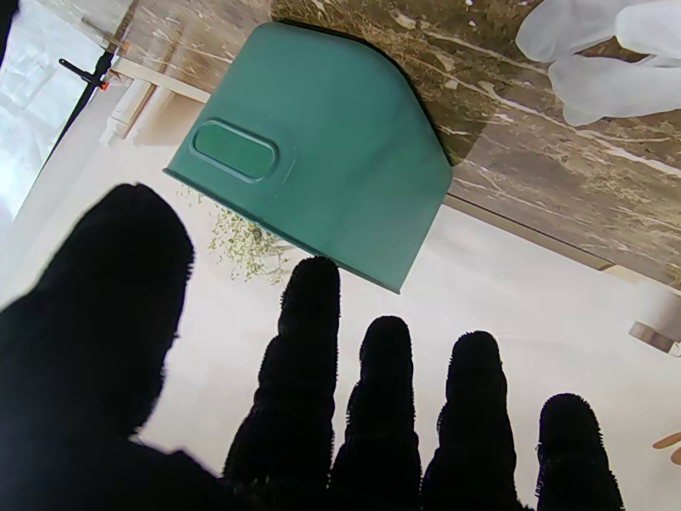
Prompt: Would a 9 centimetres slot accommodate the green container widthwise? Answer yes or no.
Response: No

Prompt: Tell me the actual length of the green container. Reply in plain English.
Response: Somewhere around 23.4 centimetres.

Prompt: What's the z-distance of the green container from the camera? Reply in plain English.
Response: 27.5 centimetres from the camera.

